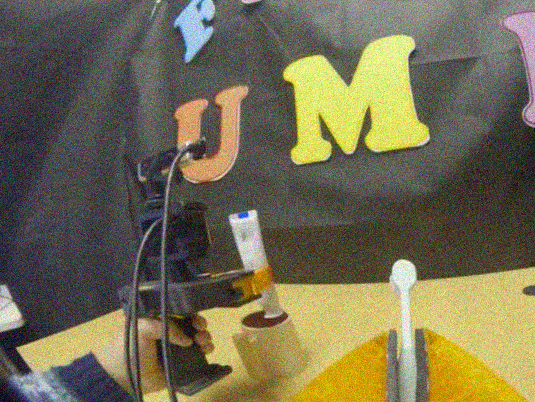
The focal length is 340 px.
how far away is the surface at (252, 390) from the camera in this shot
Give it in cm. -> 41
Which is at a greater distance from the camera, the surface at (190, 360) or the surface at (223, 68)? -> surface at (223, 68)
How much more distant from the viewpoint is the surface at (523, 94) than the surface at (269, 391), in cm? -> 9
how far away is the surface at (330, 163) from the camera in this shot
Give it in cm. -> 81
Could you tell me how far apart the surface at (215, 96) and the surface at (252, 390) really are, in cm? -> 96
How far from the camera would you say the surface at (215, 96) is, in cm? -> 106
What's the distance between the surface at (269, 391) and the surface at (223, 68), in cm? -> 104
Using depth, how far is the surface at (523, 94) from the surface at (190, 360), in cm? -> 77
